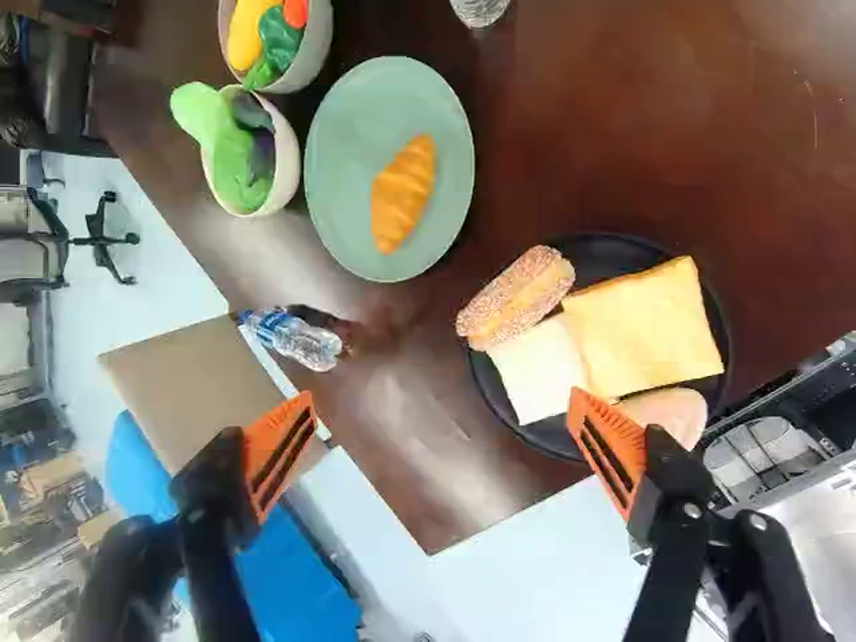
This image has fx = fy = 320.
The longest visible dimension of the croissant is 14 cm.
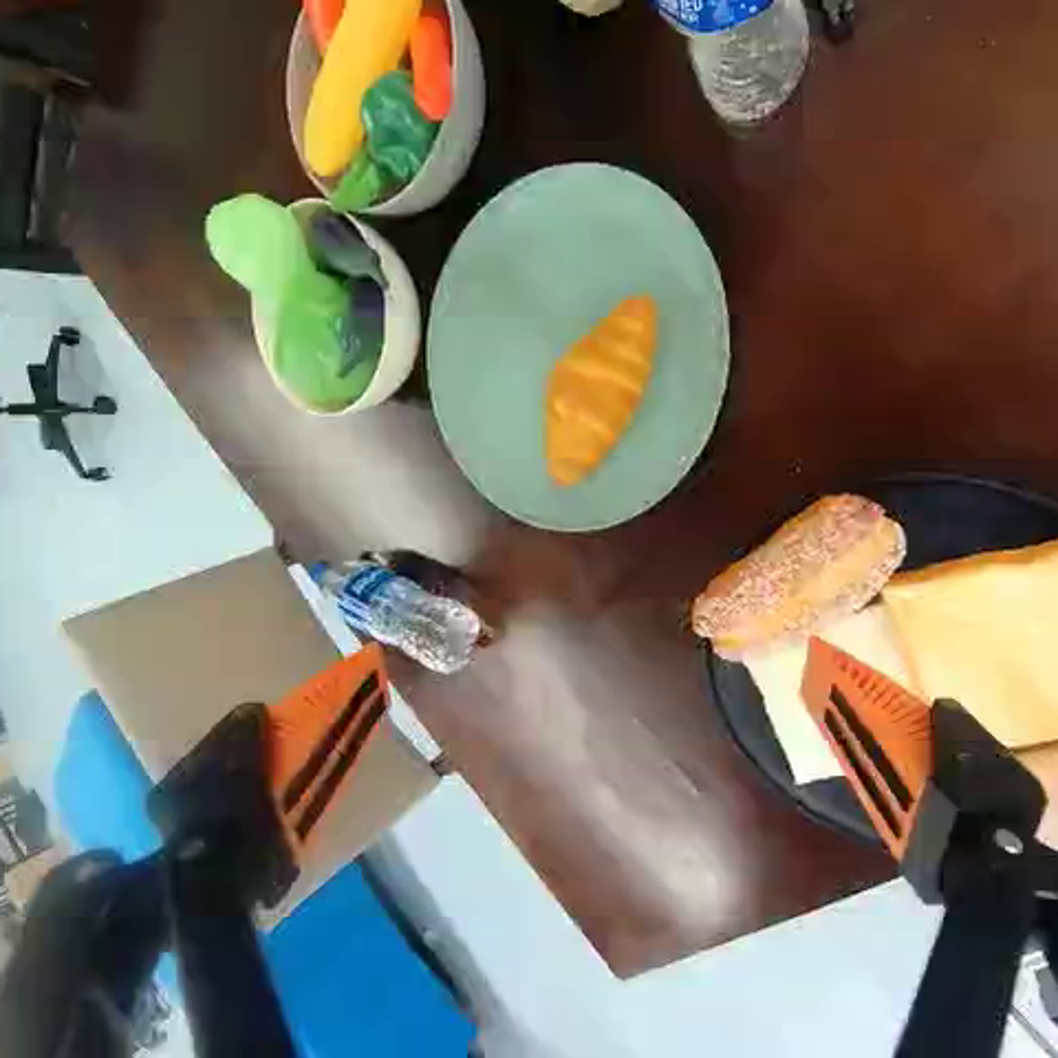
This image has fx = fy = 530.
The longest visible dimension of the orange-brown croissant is 13 cm.
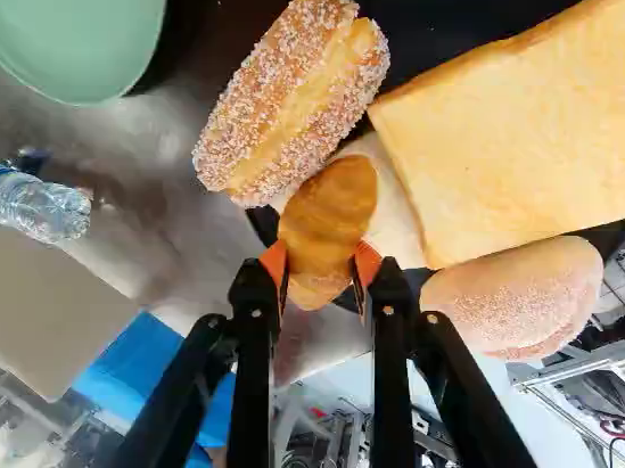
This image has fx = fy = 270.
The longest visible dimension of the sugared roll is 12 cm.
